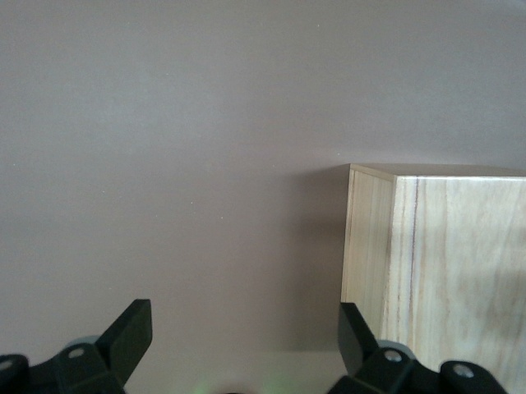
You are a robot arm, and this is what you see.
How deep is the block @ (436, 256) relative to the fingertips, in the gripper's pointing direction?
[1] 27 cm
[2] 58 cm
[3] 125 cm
1
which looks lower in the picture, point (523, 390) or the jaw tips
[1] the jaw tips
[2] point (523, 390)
2
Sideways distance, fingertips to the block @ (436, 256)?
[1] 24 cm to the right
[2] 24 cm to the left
1
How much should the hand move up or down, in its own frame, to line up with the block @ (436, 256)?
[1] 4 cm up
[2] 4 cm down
2
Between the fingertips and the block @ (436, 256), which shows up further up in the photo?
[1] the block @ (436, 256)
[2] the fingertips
1
